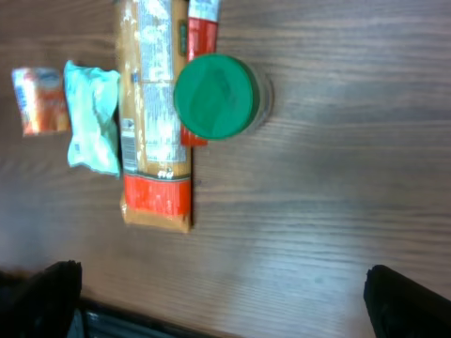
Input: How far should the end effector advance along its axis to be level with the green lid (centimeters)?
Output: 16.1 centimeters
Input: Sideways adjustment for the green lid (centimeters)?
Output: 0.4 centimeters to the left
Input: State the up/down offset of the green lid from the gripper's pointing line in the gripper's own frame. Give it in centimeters.
Output: 2.6 centimeters up
